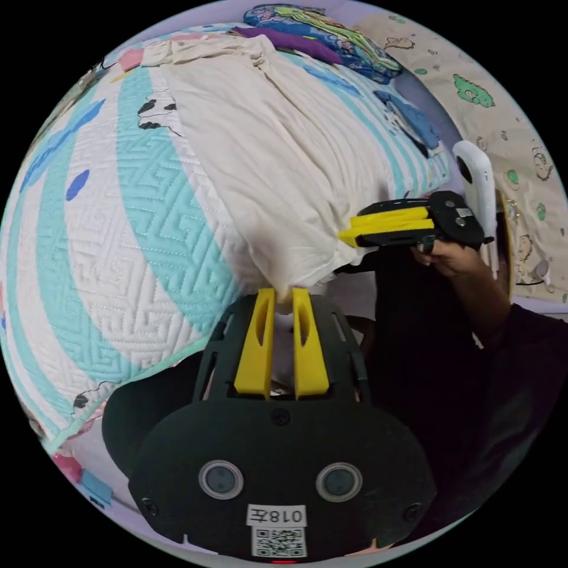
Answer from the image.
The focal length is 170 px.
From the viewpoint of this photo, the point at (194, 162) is 13.5 cm away.
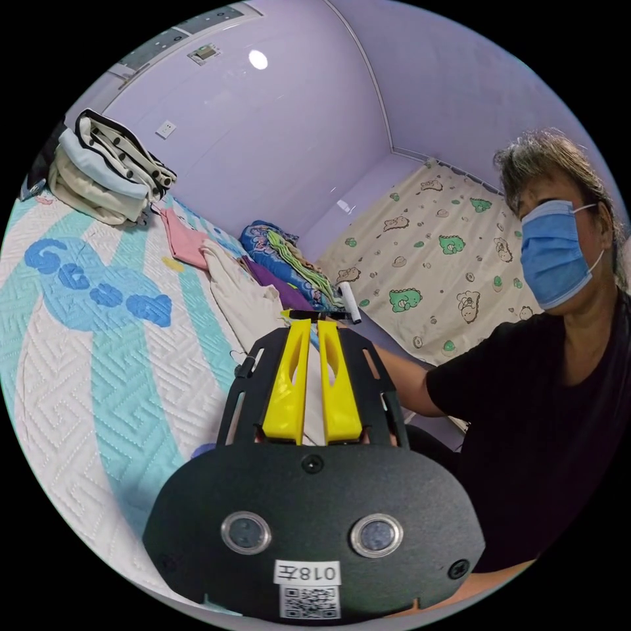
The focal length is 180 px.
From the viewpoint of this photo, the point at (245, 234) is 157.0 cm away.
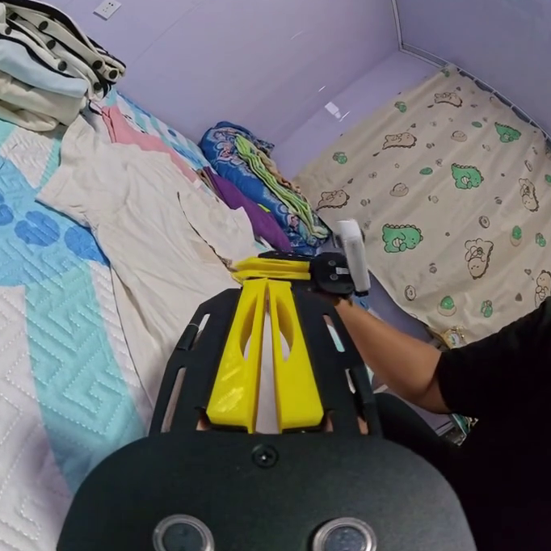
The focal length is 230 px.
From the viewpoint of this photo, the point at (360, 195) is 159.0 cm away.
